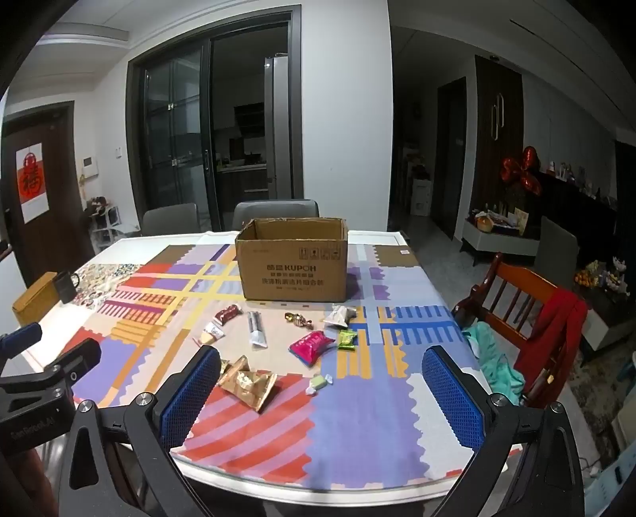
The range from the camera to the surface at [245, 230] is 54.9 cm.
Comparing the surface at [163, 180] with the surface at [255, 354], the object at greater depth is the surface at [163, 180].
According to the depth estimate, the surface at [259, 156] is 351.9 cm from the camera.
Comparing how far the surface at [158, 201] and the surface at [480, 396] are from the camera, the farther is the surface at [158, 201].
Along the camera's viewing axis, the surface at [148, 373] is 35.0 cm out.
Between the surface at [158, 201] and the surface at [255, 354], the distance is 210.7 cm.
